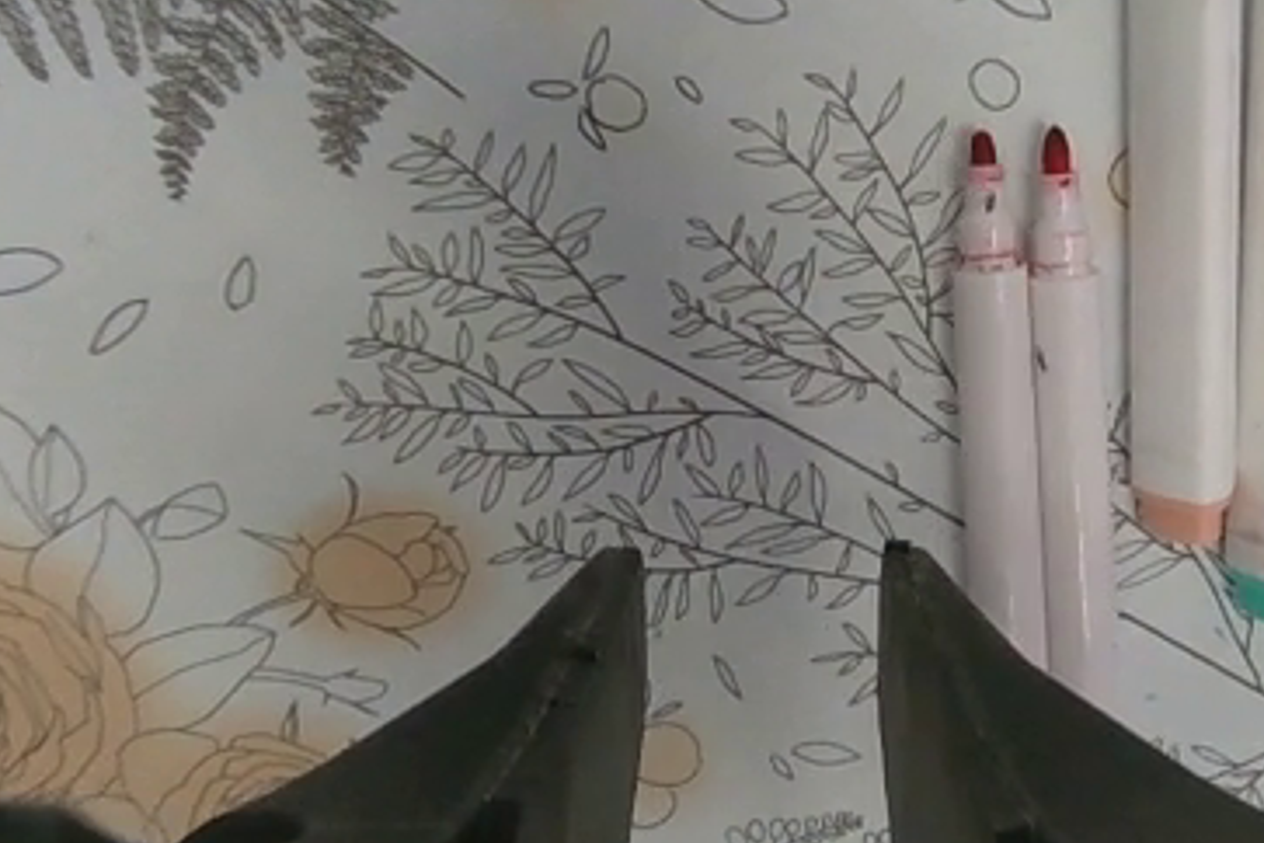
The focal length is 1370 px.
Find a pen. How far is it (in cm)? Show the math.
Pixel: (1182, 74)
Edges: (1126, 50), (1241, 50)
Size in pixels = 1241 - 1126 = 115 px
True size ≈ 1.3 cm
Distance from the camera = focal length * true size / size in pixels = 1370 * 1.3 / 115 = 15.5 cm
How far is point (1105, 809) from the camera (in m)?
0.08
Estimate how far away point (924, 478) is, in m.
0.18
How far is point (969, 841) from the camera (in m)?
0.08
